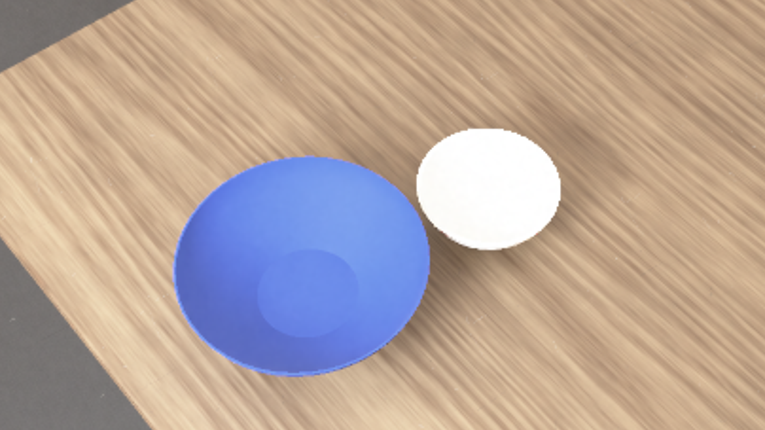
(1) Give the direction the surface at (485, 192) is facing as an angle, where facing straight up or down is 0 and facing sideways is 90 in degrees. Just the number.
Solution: 0
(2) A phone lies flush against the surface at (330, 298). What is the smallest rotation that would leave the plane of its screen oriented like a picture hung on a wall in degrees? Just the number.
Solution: 90
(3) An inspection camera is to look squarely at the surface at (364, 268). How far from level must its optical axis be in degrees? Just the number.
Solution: 59
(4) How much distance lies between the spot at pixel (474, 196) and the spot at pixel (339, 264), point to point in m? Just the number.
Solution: 0.112
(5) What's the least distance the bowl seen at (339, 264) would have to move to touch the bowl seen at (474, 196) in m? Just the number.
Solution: 0.015
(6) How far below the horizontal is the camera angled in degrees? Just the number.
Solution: 57
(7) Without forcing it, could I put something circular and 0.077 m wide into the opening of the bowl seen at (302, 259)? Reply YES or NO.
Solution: YES
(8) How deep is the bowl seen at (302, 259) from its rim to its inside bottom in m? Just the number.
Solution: 0.044
